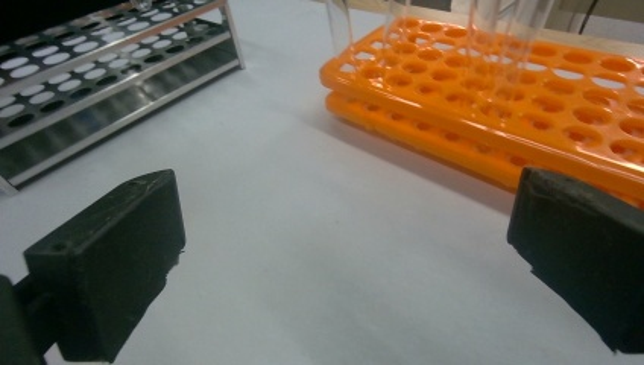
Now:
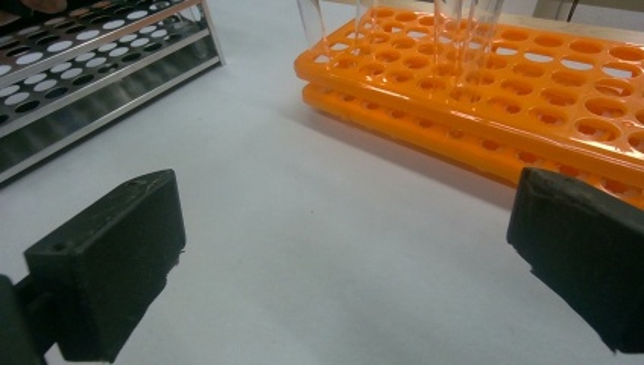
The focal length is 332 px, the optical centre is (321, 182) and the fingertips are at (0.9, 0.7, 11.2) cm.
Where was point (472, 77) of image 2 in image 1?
[502, 92]
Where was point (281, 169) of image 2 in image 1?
[304, 178]
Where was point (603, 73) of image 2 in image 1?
[636, 93]
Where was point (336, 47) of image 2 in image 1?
[361, 56]
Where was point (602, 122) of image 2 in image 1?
[637, 143]
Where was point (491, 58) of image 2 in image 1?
[522, 74]
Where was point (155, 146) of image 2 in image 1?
[177, 149]
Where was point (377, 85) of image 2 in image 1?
[403, 96]
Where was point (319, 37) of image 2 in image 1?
[346, 45]
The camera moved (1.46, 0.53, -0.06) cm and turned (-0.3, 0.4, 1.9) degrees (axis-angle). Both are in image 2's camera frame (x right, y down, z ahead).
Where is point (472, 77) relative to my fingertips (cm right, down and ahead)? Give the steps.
Same point in image 1: (502, 92)
Lens distortion: small
With the camera's turn undone = (502, 92) rotated by (0.3, -0.4, -1.9) degrees = (496, 85)
Disparity in x = 496 - 472 = 24 px
Pixels from centre = 496 - 321 = 175 px
Depth = (focal length * move right - pixels from centre * move ahead) / disparity = (332 * 1.46 - 175 * (-0.06)) / 24 = (484.72 - (-10.5)) / 24 = 495.22 / 24 = 20.6 cm
Right of the camera = (x - centre x) * depth / focal length = (472 - 321) * 20.6 / 332 = 9.4 cm
Down from the camera = (y - centre y) * depth / focal length = (77 - 182) * 20.6 / 332 = -6.5 cm
From the fingertips = (right, down, depth) - fingertips = (9.4, -6.5, 20.6) - (0.9, 0.7, 11.2) = (8.5, -7.2, 9.4) cm
Between the fingers? no
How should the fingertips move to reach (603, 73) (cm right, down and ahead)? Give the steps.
Same point in image 1: (636, 93)
Lens distortion: small
With the camera's turn undone = (636, 93) rotated by (0.3, -0.4, -1.9) degrees = (629, 81)
Disparity in x = 629 - 603 = 26 px
Pixels from centre = 629 - 321 = 308 px
Depth = (focal length * move right - pixels from centre * move ahead) / disparity = (332 * 1.46 - 308 * (-0.06)) / 26 = (484.72 - (-18.48)) / 26 = 503.2 / 26 = 19.4 cm
Right of the camera ≈ 16.7 cm
Down from the camera ≈ -6.4 cm
From the fingertips = (right, down, depth) - fingertips = (16.7, -6.4, 19.4) - (0.9, 0.7, 11.2) = (15.8, -7.1, 8.2) cm
Between the fingers? no
